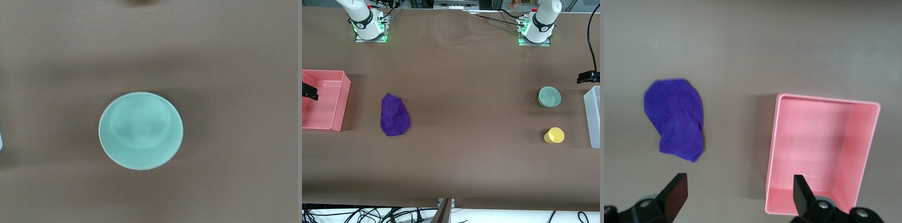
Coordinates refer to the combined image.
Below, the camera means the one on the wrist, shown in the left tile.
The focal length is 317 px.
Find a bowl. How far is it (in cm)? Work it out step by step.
Position in the image: (139, 132)
Endpoints: (99, 131), (183, 131)
Apparent span = 183 - 99 = 84 px
Actual span: about 12.7 cm
Depth = focal length * actual span / apparent span = 317 * 12.7 / 84 = 47.9 cm
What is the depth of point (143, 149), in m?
0.507
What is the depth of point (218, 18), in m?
0.443
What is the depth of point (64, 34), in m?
0.442
